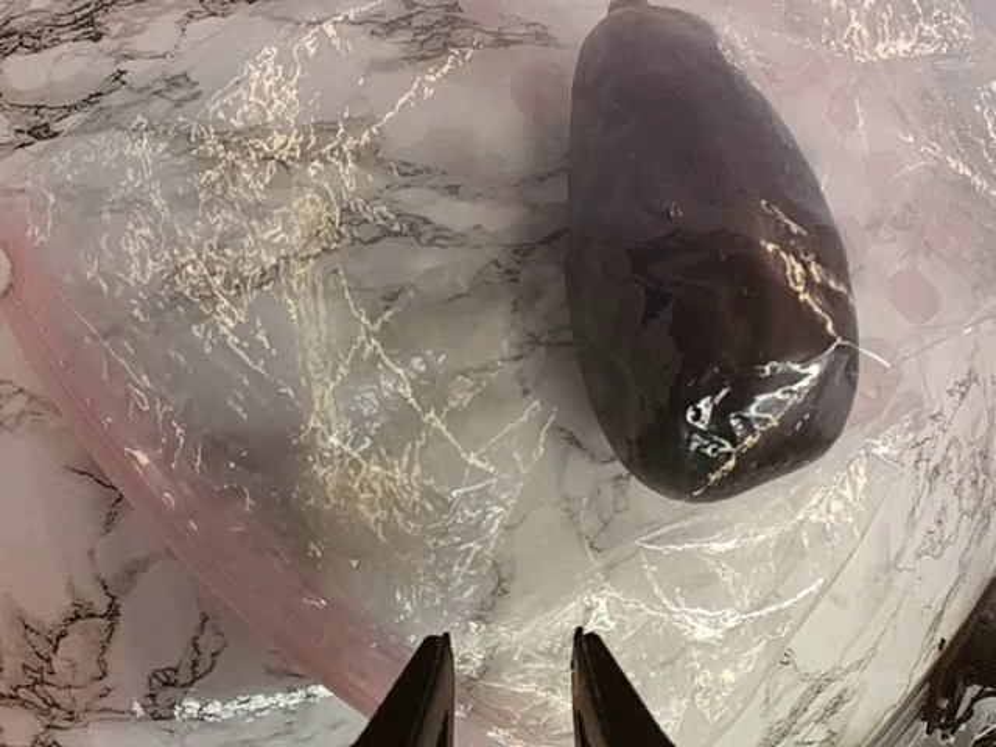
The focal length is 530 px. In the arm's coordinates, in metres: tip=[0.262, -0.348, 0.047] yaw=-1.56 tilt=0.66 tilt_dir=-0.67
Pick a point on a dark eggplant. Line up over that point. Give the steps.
Dark eggplant: pixel (710, 296)
Spot straight below the gripper: (445, 599)
Offset right in the picture ≈ 0.033 m
Offset up in the picture ≈ 0.069 m
Picture right, in the arm's axes = (cos(yaw), sin(yaw)) = (cos(-1.56), sin(-1.56)) = (0.011, -1.000)
Picture up, in the arm's axes = (-sin(yaw), cos(yaw)) = (1.000, 0.011)
Move = offset right × picture right + offset up × picture up = 0.033 × (0.011, -1.000) + 0.069 × (1.000, 0.011) = (0.069, -0.032) m
Target = tip + move = (0.262, -0.348) + (0.069, -0.032) = (0.331, -0.380) m
Distance to move = √(0.069² + (-0.032)²) = 0.076 m
Lined up already (within 0.02 m)? 0.076 ≥ 0.02, so no
